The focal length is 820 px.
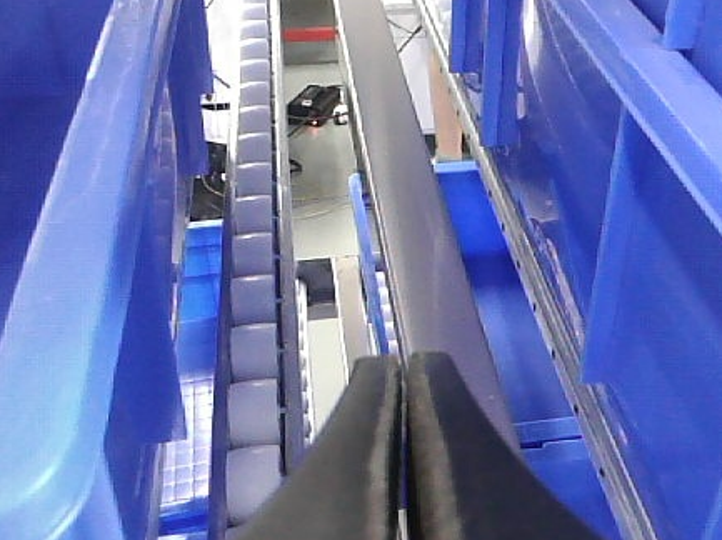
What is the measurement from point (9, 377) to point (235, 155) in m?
0.408

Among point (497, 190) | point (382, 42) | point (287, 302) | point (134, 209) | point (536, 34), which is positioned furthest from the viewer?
point (382, 42)

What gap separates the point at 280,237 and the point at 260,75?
20.1 centimetres

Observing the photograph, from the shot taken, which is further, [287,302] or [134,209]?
[287,302]

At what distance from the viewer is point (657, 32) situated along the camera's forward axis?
26.1cm

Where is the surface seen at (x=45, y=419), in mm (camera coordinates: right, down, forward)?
(-54, 26, 149)

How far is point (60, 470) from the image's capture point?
14.4 centimetres

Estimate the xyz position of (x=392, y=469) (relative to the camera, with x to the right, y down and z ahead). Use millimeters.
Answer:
(4, 22, 93)

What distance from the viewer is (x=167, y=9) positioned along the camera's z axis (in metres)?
0.295

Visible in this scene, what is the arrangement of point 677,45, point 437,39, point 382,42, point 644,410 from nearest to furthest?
point 677,45, point 644,410, point 382,42, point 437,39

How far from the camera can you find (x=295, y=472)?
0.087 metres

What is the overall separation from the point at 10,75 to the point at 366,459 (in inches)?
21.73

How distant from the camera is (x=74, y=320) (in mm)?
167

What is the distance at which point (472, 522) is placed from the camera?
0.076m

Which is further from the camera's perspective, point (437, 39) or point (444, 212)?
point (437, 39)

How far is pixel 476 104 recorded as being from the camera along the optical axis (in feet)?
1.911

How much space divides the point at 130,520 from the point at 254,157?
0.350 metres

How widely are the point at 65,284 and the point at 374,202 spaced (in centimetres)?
27.3

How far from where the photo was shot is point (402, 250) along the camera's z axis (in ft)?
1.314

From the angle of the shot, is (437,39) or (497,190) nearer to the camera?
(497,190)

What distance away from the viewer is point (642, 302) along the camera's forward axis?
11.92 inches

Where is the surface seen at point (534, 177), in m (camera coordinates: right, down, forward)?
(0.095, -0.051, 0.445)

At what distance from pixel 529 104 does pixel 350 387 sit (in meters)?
0.358
